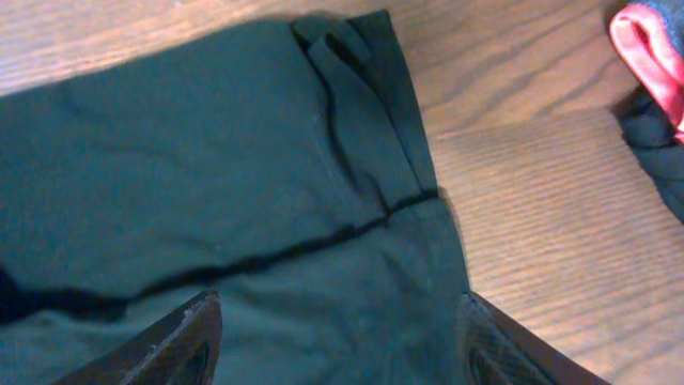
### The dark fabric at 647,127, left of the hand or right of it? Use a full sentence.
To bring the tool in line with the dark fabric at 647,127, nudge it right.

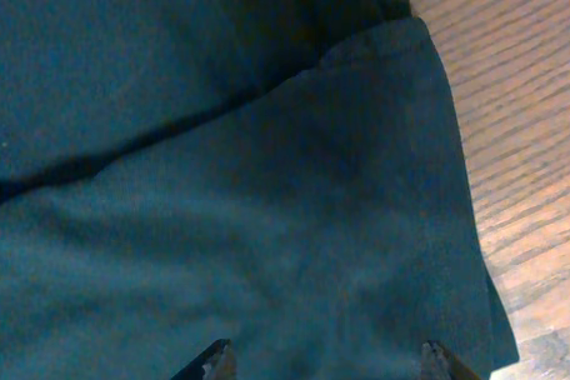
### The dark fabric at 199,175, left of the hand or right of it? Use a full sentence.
To bring the tool in line with the dark fabric at 199,175, nudge it left.

